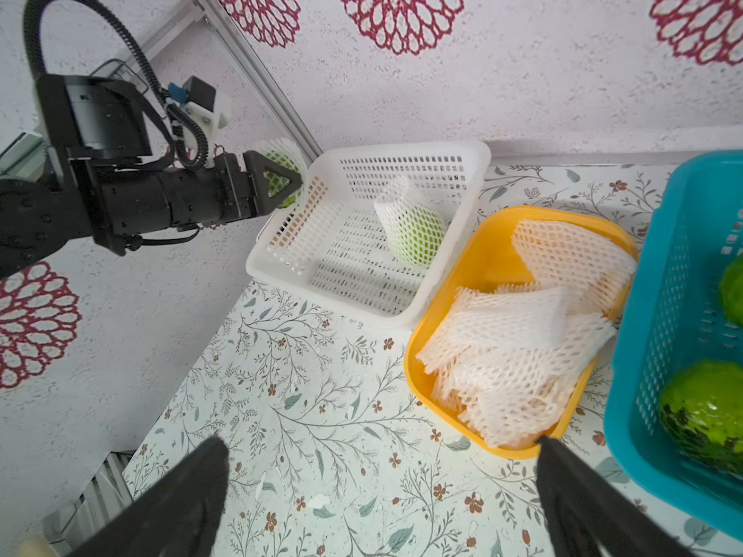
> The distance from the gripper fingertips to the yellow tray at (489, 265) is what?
357 millimeters.
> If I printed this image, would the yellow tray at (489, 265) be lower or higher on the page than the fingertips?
Higher.
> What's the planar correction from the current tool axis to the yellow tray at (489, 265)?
Right by 136 millimeters, then down by 84 millimeters.
